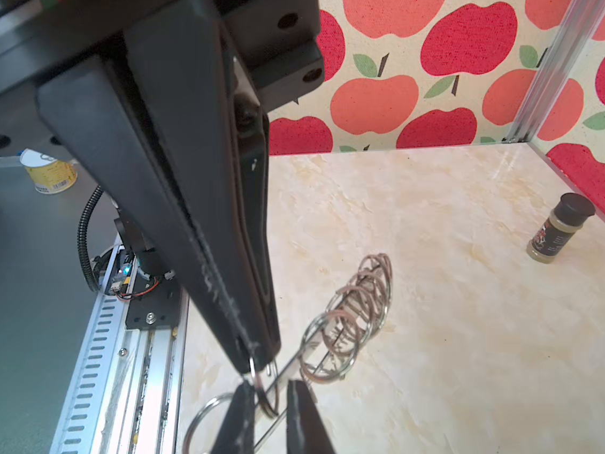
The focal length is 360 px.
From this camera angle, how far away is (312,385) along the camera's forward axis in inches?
17.89

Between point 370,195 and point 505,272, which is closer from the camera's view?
point 505,272

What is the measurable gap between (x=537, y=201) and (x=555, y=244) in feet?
0.502

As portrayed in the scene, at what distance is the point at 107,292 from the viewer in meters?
0.507

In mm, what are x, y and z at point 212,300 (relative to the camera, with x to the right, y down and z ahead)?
(-22, 16, 86)

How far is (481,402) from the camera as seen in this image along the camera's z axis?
0.460m

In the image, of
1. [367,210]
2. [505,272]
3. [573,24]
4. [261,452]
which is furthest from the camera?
[573,24]

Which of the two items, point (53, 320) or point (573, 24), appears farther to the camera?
point (573, 24)

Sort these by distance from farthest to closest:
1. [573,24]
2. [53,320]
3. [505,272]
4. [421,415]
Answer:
[573,24] > [505,272] > [53,320] > [421,415]

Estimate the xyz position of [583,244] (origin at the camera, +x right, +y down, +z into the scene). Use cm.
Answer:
(45.4, 2.3, 63.7)

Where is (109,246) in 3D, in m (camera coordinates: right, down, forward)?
(-0.313, 0.028, 0.557)

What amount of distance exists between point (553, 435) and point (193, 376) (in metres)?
0.411

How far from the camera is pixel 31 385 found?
421 mm

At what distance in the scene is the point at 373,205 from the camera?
66.4cm

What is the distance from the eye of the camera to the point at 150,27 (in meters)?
0.071

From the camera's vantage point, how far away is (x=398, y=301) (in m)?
0.540

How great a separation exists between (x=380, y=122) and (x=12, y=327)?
74.8 centimetres

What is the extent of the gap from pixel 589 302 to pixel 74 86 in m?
0.682

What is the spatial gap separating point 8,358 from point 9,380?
31 millimetres

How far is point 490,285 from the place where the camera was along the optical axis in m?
0.571

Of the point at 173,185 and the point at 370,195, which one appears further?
the point at 370,195

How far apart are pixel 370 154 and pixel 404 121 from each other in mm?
125

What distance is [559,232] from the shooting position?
563 millimetres
